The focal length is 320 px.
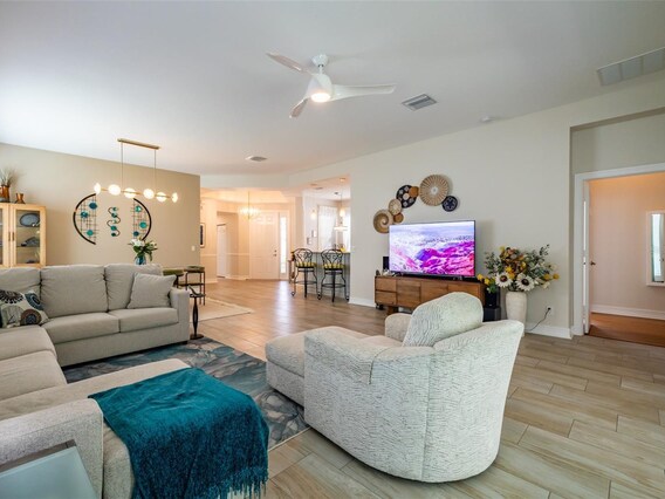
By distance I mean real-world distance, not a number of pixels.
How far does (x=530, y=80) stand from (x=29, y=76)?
507 cm

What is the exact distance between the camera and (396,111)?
4.11m

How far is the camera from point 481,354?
1587mm

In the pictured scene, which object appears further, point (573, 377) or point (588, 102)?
point (588, 102)

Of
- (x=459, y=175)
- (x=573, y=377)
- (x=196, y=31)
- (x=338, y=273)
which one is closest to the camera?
(x=196, y=31)

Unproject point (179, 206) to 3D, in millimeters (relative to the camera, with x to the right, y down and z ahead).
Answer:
(-3570, -993, 7299)

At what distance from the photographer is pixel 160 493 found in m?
1.15

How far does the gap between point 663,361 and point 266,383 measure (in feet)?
13.0

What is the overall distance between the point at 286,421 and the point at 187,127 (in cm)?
413

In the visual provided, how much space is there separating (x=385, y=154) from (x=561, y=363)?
159 inches

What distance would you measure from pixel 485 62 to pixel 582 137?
213cm

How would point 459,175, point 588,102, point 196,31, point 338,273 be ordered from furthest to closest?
1. point 338,273
2. point 459,175
3. point 588,102
4. point 196,31

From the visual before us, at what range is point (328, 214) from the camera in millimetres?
11107

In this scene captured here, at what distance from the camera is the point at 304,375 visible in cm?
211

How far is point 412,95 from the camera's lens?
3.68 meters

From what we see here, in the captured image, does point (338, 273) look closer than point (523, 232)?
No

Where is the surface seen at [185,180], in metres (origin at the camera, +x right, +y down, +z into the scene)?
(-3.48, -1.61, 7.40)

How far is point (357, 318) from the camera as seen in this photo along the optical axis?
5.15 meters

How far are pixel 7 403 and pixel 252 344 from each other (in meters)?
2.37

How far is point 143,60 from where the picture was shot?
112 inches

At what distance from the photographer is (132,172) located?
21.4 ft

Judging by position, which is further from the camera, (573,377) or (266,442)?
(573,377)

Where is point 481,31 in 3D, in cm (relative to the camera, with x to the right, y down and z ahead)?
(117, -172, 259)
